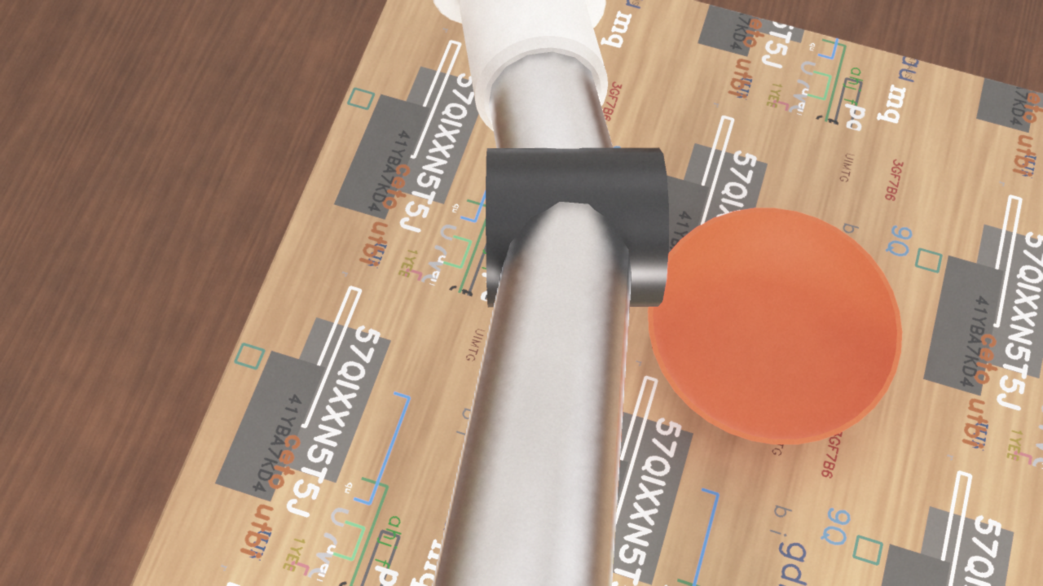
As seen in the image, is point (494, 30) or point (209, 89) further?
point (209, 89)

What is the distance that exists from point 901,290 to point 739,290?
0.339 ft

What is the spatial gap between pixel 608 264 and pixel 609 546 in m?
0.10

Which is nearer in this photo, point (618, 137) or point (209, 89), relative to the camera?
point (618, 137)

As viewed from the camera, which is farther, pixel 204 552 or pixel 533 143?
pixel 204 552

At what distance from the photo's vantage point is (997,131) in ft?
2.62

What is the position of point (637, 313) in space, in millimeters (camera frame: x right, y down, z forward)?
(72, 13, 748)

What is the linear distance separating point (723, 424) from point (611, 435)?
0.39 m

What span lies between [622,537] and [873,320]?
200 millimetres

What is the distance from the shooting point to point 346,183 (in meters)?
0.78

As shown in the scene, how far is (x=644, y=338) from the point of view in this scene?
74.2 centimetres

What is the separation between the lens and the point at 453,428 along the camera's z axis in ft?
2.36

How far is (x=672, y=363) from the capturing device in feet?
2.33

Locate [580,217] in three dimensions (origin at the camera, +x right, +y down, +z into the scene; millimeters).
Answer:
(18, -23, 365)

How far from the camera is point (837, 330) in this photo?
73.6cm

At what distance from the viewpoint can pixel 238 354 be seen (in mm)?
736

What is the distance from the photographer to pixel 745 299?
0.75m

